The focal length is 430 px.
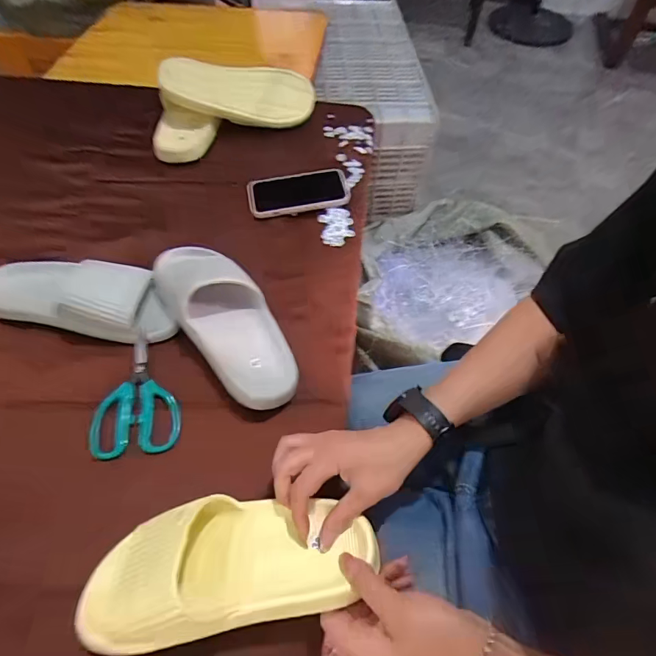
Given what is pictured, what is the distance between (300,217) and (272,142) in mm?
193

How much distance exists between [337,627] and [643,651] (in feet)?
0.695

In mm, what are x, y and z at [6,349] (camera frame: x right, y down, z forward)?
(-386, 26, 521)

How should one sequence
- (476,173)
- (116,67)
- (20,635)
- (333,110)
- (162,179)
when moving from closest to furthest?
(20,635), (162,179), (333,110), (116,67), (476,173)

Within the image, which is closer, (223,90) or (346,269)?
(346,269)

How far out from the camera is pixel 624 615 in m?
0.307

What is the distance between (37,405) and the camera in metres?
0.502

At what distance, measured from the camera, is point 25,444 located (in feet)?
1.575

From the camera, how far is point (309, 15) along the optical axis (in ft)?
3.737

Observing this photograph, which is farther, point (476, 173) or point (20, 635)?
point (476, 173)

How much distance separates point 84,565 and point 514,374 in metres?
0.442

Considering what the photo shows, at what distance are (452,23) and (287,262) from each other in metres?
2.288

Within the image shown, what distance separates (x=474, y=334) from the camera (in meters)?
0.917

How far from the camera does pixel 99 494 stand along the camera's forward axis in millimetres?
451

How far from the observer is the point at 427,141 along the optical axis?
1009mm

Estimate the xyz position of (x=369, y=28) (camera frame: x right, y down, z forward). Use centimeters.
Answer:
(10.8, -77.8, 112.5)

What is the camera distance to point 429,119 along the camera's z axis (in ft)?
3.438

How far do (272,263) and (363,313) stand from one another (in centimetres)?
29.5

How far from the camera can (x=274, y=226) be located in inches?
25.41

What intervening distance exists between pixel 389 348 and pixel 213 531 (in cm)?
55.3

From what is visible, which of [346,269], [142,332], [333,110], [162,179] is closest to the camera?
[142,332]

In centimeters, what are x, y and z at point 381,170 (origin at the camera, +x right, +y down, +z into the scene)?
(12.8, -37.6, 103.8)

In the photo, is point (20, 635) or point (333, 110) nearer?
point (20, 635)
